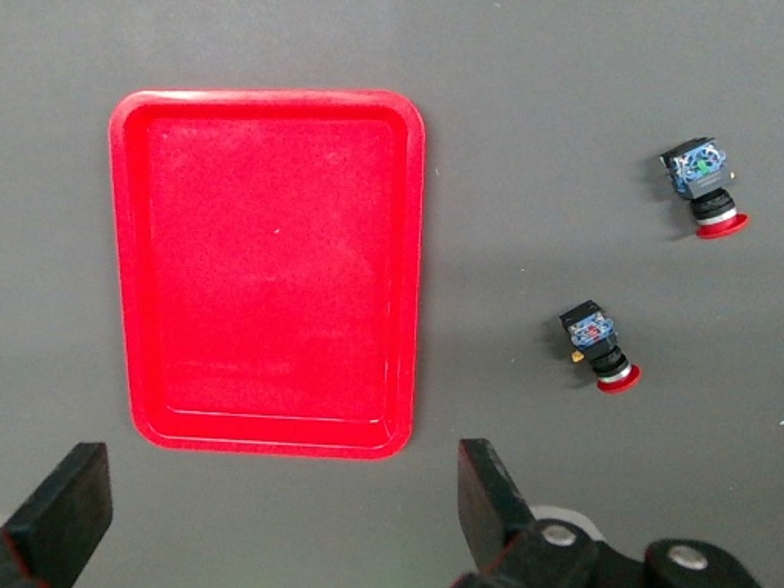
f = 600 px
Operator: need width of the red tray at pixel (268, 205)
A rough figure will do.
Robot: 0.27 meters
